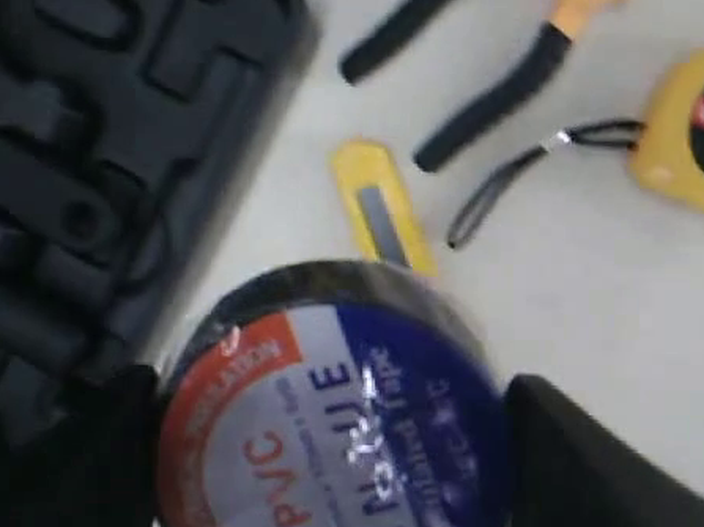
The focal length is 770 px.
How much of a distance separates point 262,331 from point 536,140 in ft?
0.693

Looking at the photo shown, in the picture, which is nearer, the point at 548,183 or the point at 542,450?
the point at 542,450

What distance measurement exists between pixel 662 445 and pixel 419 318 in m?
0.239

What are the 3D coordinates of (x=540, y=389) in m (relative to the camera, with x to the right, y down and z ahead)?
(0.026, 0.018, 0.112)

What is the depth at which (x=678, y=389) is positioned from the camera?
30.6cm

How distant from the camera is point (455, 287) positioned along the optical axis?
0.984 ft

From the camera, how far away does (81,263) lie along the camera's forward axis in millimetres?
284

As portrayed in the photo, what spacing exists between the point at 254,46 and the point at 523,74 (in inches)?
3.77

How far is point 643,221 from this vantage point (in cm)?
29.6

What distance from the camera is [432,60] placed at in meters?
0.286

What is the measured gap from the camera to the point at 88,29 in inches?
10.52

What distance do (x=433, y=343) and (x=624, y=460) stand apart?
27mm

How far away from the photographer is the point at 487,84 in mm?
287

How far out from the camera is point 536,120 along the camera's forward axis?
29.0cm

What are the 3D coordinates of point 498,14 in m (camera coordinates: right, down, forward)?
(0.053, -0.091, 0.283)

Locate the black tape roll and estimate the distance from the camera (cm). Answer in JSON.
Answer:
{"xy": [337, 444], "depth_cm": 10.9}

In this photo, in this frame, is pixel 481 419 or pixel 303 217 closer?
pixel 481 419

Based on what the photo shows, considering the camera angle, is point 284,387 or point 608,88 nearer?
point 284,387
